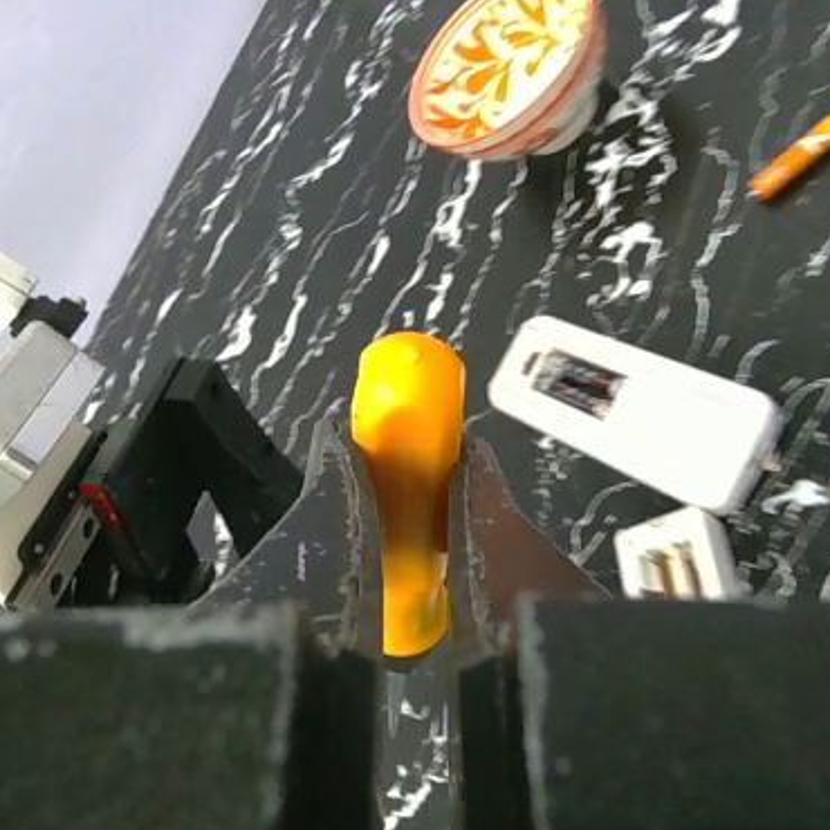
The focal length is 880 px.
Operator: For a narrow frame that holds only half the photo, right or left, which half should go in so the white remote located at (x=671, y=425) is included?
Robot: Right.
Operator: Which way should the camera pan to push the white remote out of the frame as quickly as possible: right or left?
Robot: Left.
